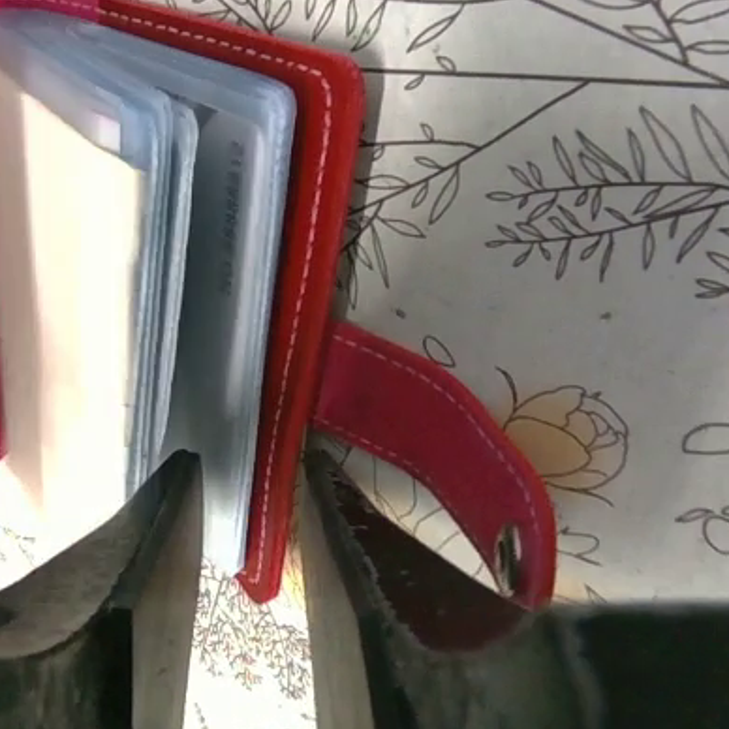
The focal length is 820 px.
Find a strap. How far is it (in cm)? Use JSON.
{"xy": [429, 442], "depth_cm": 12.8}
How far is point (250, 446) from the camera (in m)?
0.14
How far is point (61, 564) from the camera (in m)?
0.09
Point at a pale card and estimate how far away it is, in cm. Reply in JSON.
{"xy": [53, 282], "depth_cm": 14.5}
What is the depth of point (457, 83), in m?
0.11
